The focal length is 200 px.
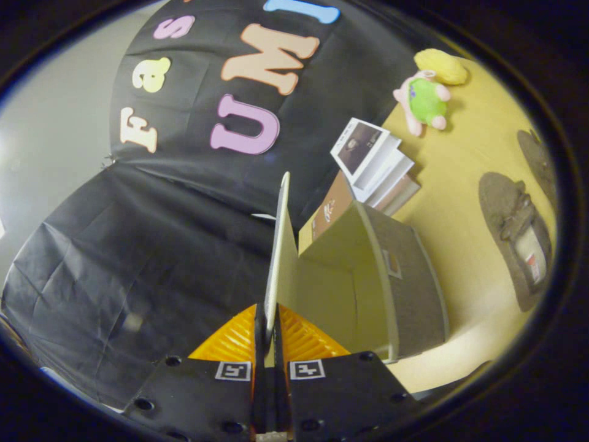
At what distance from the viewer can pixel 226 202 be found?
106.9 cm

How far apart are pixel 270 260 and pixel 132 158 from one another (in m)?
1.115

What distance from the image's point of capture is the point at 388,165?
1.290 feet

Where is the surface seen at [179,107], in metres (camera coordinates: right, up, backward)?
(-0.507, 0.624, -0.678)

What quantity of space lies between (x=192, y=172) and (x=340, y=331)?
108.1cm

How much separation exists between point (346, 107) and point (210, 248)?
90.7 cm

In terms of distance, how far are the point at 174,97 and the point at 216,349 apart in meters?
1.049

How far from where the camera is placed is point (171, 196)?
3.060ft

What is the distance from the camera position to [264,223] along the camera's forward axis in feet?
3.483

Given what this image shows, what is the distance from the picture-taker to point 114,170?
872 mm

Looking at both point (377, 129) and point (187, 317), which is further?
point (187, 317)

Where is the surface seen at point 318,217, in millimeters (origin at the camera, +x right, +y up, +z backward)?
(85, 17, -719)

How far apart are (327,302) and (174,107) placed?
3.479ft

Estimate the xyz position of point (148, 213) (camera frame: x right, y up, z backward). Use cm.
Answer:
(-71.3, 4.9, -80.6)

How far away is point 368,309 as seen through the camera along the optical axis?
0.369 metres

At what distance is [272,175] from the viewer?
3.219ft

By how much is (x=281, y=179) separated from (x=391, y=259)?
2.751 feet

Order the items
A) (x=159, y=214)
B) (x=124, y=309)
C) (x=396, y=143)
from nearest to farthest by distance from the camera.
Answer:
(x=396, y=143) → (x=124, y=309) → (x=159, y=214)

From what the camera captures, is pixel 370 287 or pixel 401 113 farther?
pixel 401 113

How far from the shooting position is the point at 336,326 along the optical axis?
340 millimetres

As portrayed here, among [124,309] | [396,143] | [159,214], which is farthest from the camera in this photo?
[159,214]

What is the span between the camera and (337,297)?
389 mm

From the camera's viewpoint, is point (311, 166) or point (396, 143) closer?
point (396, 143)
